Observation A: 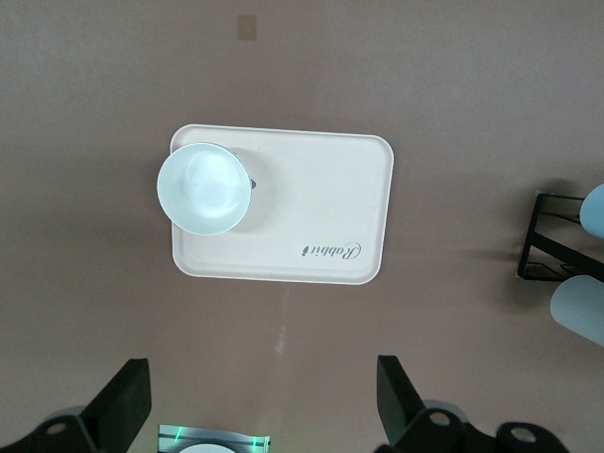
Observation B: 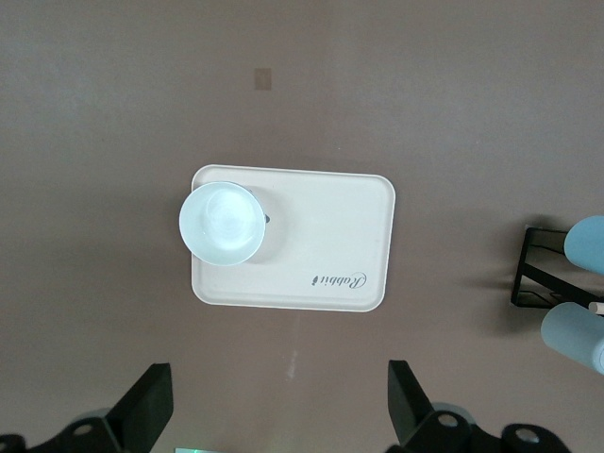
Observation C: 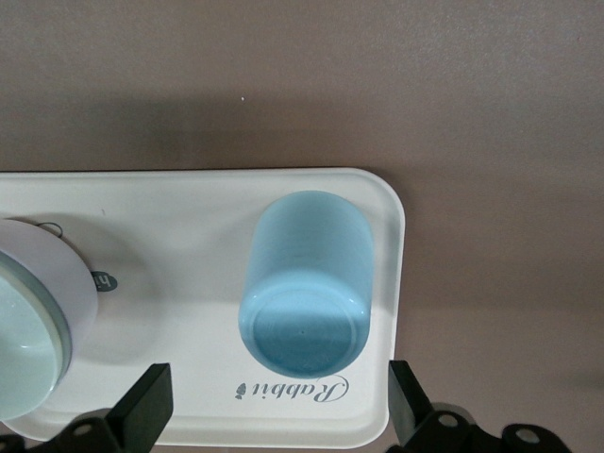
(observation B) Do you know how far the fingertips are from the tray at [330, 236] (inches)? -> 16.3 in
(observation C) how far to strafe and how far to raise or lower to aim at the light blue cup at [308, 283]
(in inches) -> right: 0.5 in, up: 1.7 in
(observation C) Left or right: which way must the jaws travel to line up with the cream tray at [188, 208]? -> left
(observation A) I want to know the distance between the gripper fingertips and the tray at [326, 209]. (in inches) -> 15.8 in
